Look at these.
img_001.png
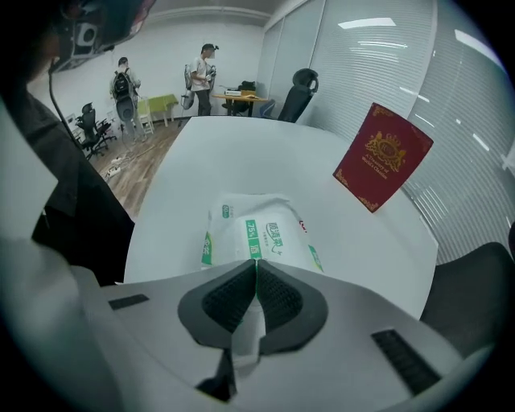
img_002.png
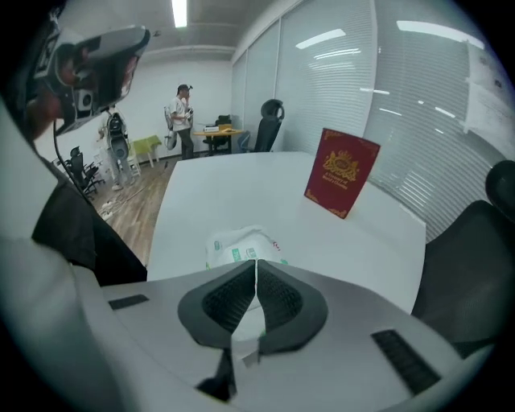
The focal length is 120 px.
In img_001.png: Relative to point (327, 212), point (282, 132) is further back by 289 mm.
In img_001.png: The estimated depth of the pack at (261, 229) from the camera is 131 mm.
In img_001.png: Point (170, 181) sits 212 mm from the camera.
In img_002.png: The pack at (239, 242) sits 198 mm from the camera.
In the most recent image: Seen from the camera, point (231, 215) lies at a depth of 314 mm.
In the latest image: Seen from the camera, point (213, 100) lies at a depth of 2614 mm.
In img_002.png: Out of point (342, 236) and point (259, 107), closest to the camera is point (342, 236).
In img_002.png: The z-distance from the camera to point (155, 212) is 1337 mm.
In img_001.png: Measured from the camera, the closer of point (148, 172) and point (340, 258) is point (340, 258).
